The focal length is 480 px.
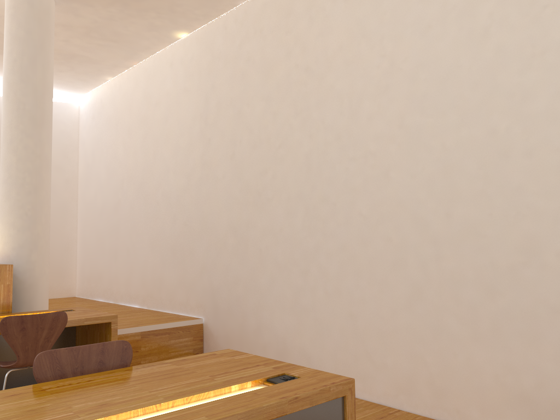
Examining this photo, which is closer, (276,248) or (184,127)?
(276,248)

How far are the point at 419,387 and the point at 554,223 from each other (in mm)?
1322

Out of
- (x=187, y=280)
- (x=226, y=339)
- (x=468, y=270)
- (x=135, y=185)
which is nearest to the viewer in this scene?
(x=468, y=270)

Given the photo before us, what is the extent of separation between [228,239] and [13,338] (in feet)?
7.11

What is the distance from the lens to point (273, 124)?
4288 millimetres

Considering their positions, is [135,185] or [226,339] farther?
[135,185]

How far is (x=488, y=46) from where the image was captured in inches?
113

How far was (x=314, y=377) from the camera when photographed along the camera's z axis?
175 centimetres

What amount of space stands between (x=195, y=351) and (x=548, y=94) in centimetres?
383

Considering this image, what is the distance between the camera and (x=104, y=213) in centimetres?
700

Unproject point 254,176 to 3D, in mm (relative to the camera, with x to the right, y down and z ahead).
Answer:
(-239, -309, 4460)

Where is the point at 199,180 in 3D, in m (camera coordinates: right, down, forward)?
(-0.85, -0.31, 5.14)

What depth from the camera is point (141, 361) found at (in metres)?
4.50

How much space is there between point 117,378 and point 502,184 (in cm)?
224

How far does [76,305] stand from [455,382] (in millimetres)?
5144

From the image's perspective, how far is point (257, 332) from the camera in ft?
14.2

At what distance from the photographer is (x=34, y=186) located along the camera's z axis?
4.40 metres

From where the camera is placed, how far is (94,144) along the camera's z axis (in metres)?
7.40

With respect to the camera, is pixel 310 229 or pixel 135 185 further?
pixel 135 185

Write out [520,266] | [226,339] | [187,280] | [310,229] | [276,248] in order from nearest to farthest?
[520,266]
[310,229]
[276,248]
[226,339]
[187,280]

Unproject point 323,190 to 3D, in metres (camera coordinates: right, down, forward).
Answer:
(0.34, -0.16, 3.80)

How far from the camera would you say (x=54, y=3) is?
4767 mm

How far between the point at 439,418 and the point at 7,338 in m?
2.67
